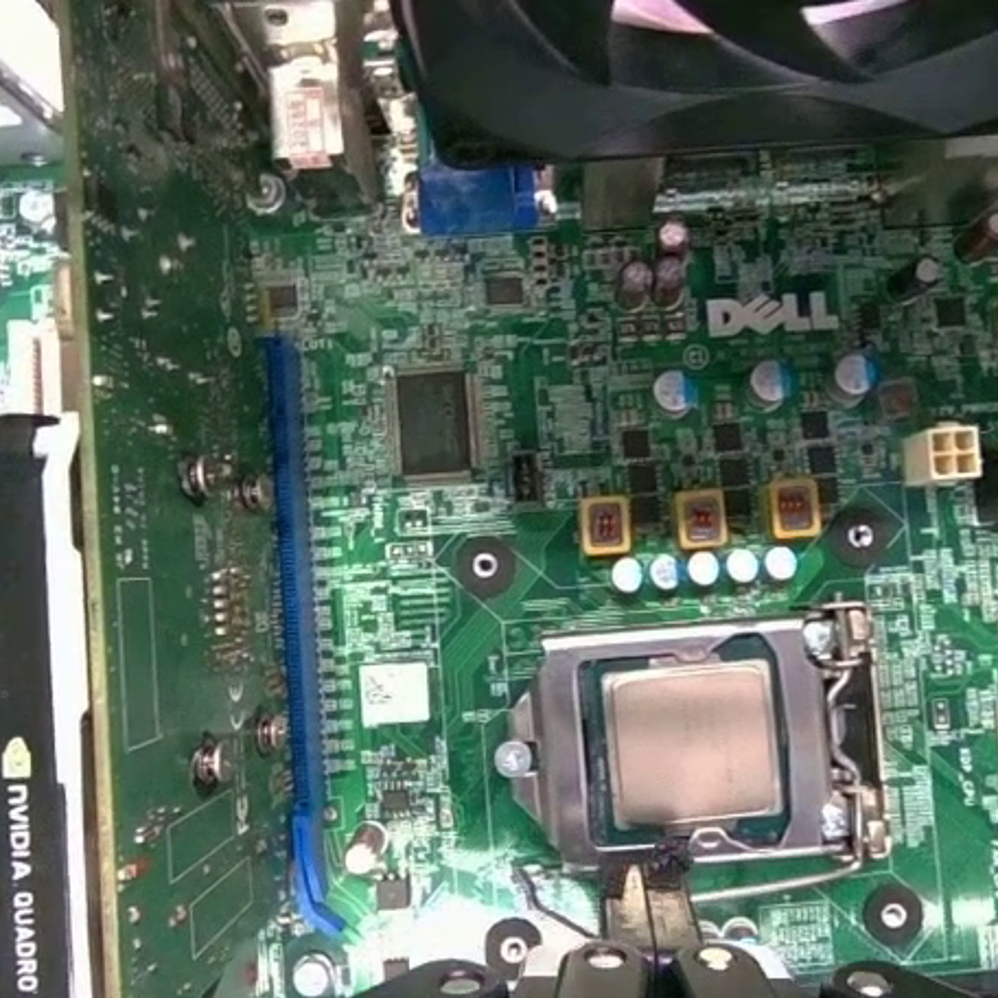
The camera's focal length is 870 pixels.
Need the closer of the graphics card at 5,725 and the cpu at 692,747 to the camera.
The graphics card.
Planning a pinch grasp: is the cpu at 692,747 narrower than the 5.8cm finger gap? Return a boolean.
True
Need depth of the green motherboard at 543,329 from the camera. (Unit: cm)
~17.4cm.
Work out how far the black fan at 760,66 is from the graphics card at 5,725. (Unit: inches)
~4.9in.
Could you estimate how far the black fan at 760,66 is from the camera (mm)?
~116mm.
